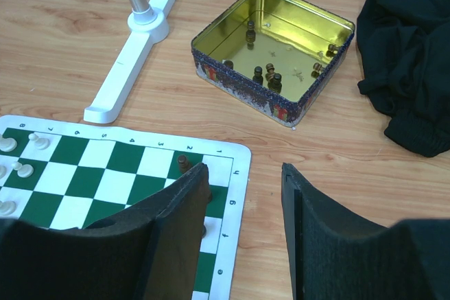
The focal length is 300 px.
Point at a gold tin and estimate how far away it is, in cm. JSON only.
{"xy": [298, 37], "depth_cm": 46.8}
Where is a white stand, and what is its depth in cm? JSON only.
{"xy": [146, 20], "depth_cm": 43.4}
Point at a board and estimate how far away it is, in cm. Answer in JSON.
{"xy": [103, 166], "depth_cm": 35.3}
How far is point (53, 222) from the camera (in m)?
0.319
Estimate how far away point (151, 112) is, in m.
0.395
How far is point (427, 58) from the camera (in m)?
0.333
